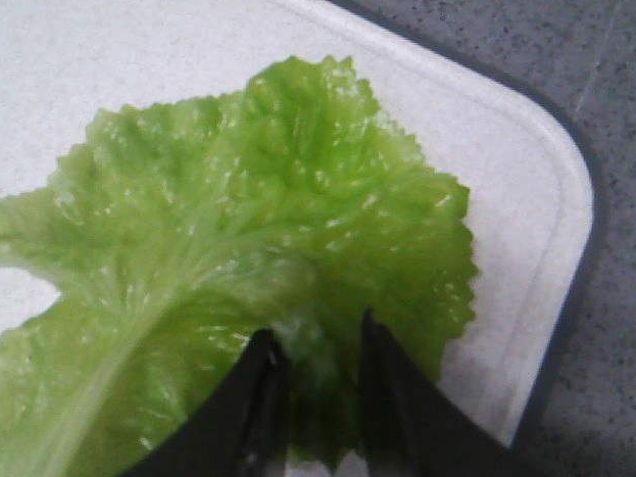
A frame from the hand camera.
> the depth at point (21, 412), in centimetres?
12.0 cm
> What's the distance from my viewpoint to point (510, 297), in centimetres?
15.0 cm
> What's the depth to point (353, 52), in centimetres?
17.1 cm
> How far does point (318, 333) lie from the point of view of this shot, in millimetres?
122 mm
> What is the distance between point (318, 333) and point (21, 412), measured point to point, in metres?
0.072 m
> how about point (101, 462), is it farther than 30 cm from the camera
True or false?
False
